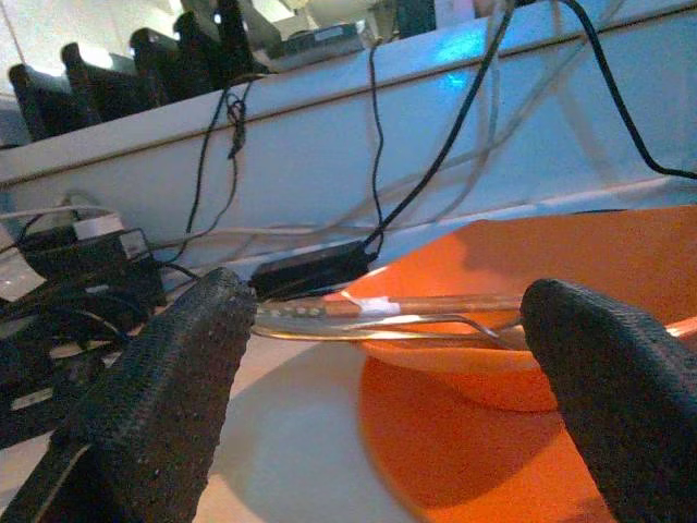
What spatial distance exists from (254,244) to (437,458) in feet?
1.382

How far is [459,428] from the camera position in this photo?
0.194m

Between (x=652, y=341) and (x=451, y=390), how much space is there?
0.526 ft

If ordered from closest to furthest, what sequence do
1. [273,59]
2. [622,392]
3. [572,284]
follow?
[622,392] < [572,284] < [273,59]

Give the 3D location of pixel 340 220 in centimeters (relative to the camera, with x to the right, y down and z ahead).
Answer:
(-1.6, -5.0, 52.8)

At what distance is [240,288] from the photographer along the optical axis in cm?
10.1

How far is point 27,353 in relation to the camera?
1.031 ft

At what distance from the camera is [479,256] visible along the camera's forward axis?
30.1 centimetres

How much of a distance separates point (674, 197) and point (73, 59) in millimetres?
728

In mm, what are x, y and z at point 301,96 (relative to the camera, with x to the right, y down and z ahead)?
(-58, -183, 485)

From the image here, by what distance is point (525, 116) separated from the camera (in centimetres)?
48.1

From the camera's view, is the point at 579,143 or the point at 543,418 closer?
the point at 543,418

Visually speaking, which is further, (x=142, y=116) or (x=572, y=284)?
(x=142, y=116)

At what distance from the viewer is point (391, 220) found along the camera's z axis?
0.486 metres

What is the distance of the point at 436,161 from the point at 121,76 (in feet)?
1.512

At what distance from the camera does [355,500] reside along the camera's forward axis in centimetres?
16.8

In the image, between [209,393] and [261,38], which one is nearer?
[209,393]

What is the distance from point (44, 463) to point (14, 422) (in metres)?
0.307

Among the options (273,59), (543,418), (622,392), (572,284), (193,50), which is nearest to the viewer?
(622,392)

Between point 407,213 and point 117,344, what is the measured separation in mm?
334

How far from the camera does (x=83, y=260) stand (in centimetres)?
48.0

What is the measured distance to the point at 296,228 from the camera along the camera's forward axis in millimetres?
543

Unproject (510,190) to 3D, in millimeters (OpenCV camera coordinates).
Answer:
(180, -83, 508)
